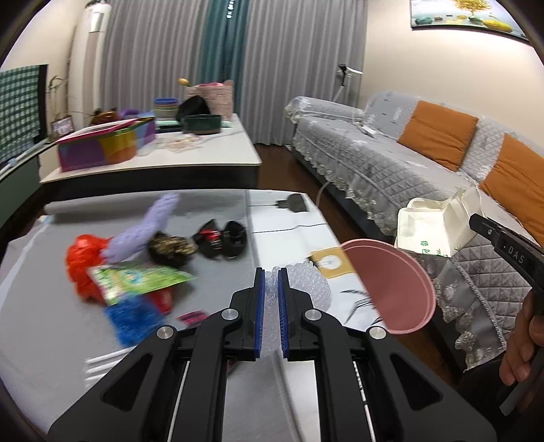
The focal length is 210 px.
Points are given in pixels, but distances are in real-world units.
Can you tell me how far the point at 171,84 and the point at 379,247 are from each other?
2.226m

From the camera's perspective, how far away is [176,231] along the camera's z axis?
34.9 centimetres

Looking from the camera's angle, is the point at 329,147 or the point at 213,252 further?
the point at 329,147

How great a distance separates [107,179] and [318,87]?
2288 mm

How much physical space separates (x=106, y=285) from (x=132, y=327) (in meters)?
0.051

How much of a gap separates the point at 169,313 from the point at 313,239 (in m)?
0.255

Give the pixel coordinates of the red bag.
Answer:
[82, 262]

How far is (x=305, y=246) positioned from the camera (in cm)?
34.1

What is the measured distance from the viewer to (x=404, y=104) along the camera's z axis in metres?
1.205

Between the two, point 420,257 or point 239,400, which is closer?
point 239,400

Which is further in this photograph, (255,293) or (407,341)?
(407,341)

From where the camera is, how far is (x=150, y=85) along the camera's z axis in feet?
4.994

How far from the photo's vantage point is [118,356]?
5.85 inches

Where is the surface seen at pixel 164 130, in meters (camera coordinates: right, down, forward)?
(-0.389, -0.329, 0.634)

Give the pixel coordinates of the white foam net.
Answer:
(306, 289)

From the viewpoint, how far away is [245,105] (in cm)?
192.3

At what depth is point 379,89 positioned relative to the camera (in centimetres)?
159.6

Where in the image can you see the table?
(51,340)

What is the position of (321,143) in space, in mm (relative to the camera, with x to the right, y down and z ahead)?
(305, -485, 1216)

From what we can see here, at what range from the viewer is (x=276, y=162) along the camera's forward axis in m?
1.729
